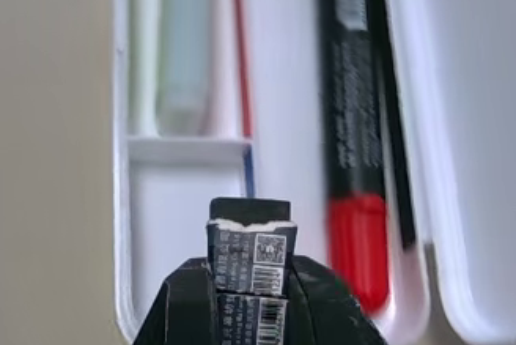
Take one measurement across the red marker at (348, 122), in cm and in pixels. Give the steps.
True size ~ 1.6 cm
Opposite edges: (324, 123), (379, 121)
Size in pixels = sqrt((379 - 324)**2 + (123 - 121)**2) = 55 px
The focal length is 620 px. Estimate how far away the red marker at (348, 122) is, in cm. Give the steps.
Depth = focal length * true size / size in pixels = 620 * 1.6 / 55 = 18.0 cm
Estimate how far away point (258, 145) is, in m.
0.185
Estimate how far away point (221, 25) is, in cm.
19.6
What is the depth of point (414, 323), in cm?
16.7
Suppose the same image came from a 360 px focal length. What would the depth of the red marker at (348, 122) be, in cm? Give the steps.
Depth = focal length * true size / size in pixels = 360 * 1.6 / 55 = 10.5 cm
